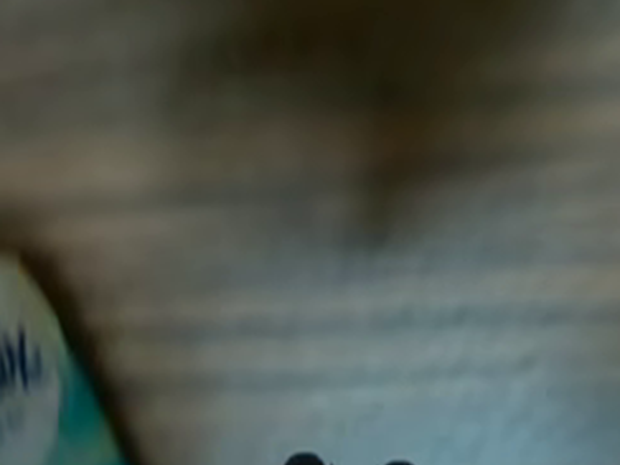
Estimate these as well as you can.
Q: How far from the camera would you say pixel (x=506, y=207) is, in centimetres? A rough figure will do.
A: 11 cm
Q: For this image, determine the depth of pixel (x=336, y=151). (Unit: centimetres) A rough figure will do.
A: 11 cm
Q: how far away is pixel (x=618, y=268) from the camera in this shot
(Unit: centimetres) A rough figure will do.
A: 12 cm
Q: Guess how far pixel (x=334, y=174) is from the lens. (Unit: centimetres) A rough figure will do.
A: 12 cm
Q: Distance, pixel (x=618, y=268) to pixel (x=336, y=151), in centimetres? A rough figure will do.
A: 4 cm
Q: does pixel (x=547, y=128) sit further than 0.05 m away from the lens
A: yes
